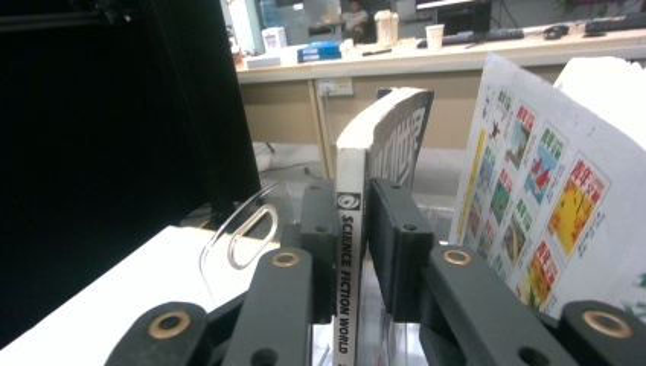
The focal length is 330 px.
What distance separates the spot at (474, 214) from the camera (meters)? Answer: 0.234 m
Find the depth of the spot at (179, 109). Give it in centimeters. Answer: 141.0 cm
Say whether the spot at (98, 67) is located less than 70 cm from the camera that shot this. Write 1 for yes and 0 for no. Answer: 0
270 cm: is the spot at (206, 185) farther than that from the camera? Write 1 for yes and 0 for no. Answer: 0
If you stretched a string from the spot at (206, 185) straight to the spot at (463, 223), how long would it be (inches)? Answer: 58.6 in
